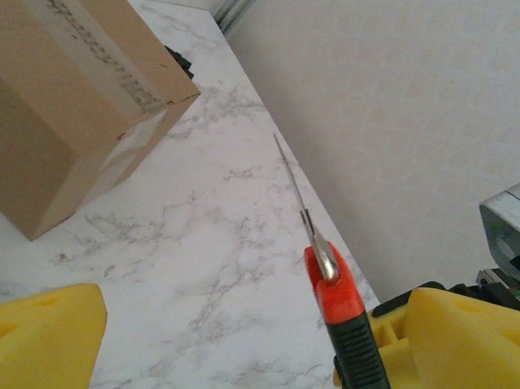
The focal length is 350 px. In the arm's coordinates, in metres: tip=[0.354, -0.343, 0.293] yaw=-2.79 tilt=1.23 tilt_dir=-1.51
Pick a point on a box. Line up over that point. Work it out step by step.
Box: at (55, 84)
Spot straight below the gripper: (35, 386)
Gap right in the picture ≈ -0.074 m, ignoring height (the point only appears right of the landing spot because of the viewpoint)
Gap up in the picture ≈ 0.150 m
Picture right, in the arm's axes = (cos(yaw), sin(yaw)) = (cos(-2.79), sin(-2.79)) = (-0.939, -0.344)
Picture up, in the arm's axes = (-sin(yaw), cos(yaw)) = (0.344, -0.939)
Move = gap right * picture right + gap up * picture up = -0.074 * (-0.939, -0.344) + 0.150 * (0.344, -0.939) = (0.121, -0.115) m
Goal = tip + move = (0.354, -0.343) + (0.121, -0.115) = (0.475, -0.458) m
Distance to move = sqrt(0.121^2 + (-0.115)^2) = 0.167 m
Lined up to begin with (within 0.02 m)? 0.167 >= 0.02, so no
